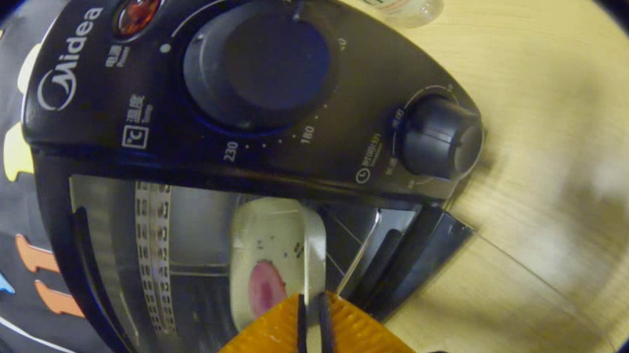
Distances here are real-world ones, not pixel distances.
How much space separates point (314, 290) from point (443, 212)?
87mm

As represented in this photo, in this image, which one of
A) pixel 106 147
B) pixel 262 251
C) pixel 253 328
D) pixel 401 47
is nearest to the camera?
pixel 106 147

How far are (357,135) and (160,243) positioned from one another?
0.539 ft

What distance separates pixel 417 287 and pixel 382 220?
52mm

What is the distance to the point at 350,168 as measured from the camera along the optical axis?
8.4cm

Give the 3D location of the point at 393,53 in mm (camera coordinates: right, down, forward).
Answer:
(26, -47, 71)

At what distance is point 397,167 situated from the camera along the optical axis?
94 millimetres

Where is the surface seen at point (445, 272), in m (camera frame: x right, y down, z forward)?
(0.085, 0.068, 0.133)

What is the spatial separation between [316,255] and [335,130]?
0.090m

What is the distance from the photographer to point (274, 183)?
0.244 feet

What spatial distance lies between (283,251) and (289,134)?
12.4cm

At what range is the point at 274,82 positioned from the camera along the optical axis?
5.3cm

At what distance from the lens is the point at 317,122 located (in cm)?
7.1

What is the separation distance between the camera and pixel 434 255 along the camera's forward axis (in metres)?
0.120

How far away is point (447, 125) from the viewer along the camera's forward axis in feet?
0.253

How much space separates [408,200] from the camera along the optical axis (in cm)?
10.9

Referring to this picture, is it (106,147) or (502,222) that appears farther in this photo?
(502,222)

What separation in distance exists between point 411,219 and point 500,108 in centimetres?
10.1

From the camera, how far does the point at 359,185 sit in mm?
89

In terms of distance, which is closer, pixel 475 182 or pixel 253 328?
pixel 253 328

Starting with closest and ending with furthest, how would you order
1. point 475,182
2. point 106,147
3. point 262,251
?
point 106,147 → point 475,182 → point 262,251

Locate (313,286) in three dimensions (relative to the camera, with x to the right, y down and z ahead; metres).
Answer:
(0.000, 0.070, 0.128)

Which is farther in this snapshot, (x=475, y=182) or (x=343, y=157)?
(x=475, y=182)
